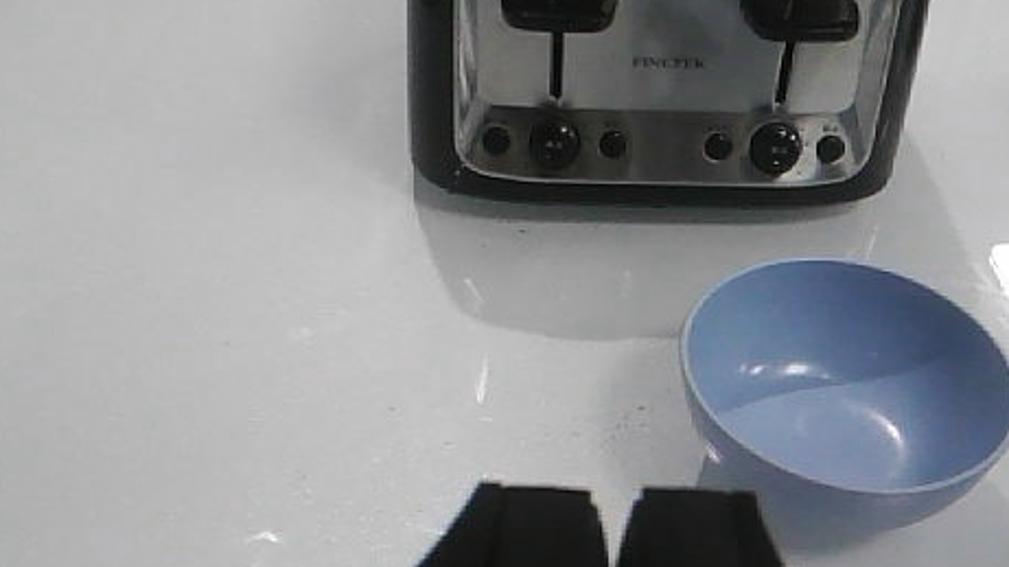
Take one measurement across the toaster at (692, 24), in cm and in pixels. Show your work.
Physical size ≈ 25.5 cm
Edges: (408, 24), (922, 24)
Size in the image = 922 − 408 = 514 px
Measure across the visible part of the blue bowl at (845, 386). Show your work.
Physical size ≈ 13.3 cm
Edges: (683, 337), (1007, 442)
Size in the image = √((1007 − 683)² + (442 − 337)²) = 341 px
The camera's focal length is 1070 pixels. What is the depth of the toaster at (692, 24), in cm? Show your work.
Distance from the camera = focal length × physical size ÷ size in the image = 1070 × 25.5 ÷ 514 = 53.1 cm
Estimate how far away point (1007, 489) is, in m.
0.463
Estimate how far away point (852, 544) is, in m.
0.436
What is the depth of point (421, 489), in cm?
44.1
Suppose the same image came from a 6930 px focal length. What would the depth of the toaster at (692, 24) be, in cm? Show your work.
Distance from the camera = focal length × physical size ÷ size in the image = 6930 × 25.5 ÷ 514 = 343.8 cm
